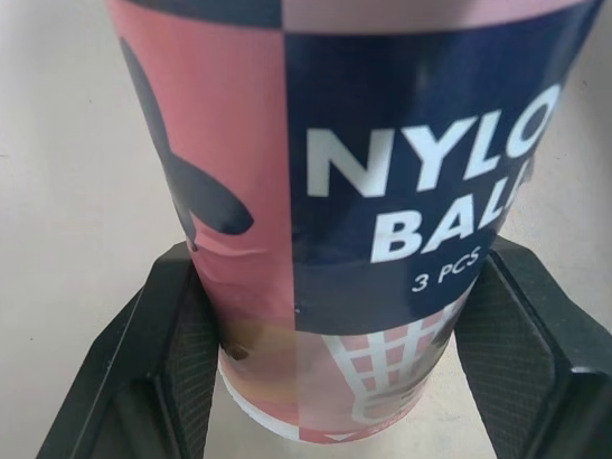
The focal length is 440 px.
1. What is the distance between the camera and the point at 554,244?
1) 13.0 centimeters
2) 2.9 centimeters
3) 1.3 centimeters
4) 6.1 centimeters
1) 13.0 centimeters
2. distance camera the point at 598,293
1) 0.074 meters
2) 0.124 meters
2) 0.124 meters
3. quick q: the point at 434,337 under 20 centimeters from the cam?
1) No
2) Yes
2) Yes
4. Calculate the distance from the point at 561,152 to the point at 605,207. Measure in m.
0.021 meters
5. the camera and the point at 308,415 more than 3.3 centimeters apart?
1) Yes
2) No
1) Yes
